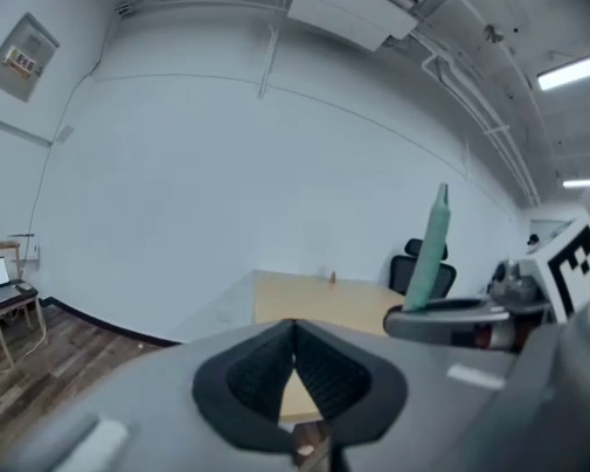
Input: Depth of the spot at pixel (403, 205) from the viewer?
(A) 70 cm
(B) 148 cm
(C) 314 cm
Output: (B) 148 cm
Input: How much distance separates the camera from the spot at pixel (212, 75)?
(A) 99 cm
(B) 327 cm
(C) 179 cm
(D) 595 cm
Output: (A) 99 cm
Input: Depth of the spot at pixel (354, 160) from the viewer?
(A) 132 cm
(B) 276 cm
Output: (A) 132 cm
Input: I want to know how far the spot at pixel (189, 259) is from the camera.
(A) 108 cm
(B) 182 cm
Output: (A) 108 cm
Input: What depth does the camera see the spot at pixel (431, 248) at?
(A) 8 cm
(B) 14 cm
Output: (B) 14 cm
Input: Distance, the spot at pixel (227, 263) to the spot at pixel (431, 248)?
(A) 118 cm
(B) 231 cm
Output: (A) 118 cm
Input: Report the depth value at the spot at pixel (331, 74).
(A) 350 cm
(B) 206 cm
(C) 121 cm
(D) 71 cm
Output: (C) 121 cm
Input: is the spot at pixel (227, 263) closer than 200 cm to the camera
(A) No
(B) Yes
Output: (B) Yes
